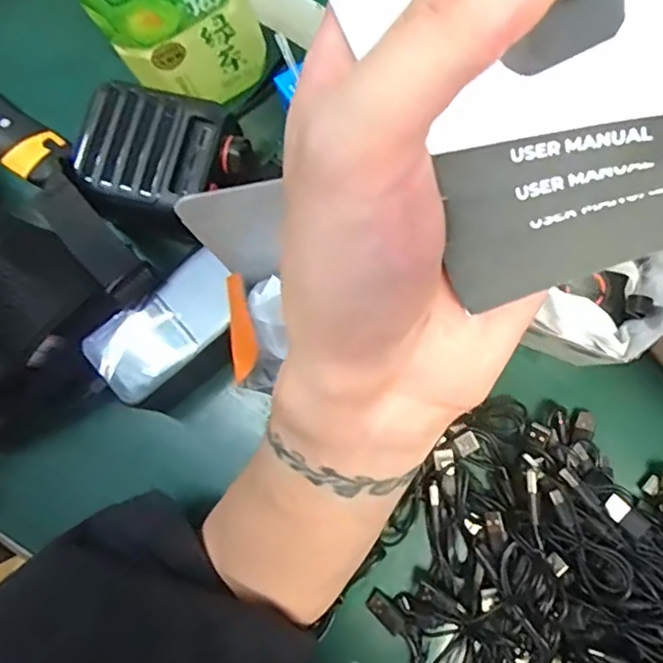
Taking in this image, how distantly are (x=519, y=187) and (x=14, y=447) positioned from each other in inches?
15.52

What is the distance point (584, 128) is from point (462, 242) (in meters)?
0.036

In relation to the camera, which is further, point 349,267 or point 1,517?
point 1,517

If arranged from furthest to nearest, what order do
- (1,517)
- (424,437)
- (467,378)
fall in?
(1,517) → (424,437) → (467,378)

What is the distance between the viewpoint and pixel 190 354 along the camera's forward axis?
1.296ft

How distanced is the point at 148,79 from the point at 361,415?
0.337 m

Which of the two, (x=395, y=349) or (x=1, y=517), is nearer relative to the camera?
(x=395, y=349)

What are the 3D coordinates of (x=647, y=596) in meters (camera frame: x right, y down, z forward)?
(0.176, 0.148, 0.321)

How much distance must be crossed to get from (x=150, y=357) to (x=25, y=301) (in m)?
0.074

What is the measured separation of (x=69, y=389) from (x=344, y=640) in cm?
23.5

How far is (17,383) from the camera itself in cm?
40.2

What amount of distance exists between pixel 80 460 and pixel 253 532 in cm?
21.8

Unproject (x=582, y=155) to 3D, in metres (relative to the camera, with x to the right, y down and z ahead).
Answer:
(0.054, -0.038, 0.125)

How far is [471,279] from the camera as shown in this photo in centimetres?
14.4

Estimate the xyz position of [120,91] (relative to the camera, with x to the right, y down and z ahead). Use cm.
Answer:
(-13.1, -15.3, 41.4)

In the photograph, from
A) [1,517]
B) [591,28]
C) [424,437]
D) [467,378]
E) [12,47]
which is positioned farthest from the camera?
[12,47]

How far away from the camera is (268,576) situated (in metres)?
0.294

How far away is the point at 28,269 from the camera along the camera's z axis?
15.00 inches

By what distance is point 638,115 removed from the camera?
116 mm

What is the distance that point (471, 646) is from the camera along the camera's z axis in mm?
379

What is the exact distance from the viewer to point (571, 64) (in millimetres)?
117

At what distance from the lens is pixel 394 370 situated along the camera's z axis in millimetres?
149

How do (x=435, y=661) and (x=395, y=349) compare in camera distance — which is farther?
(x=435, y=661)
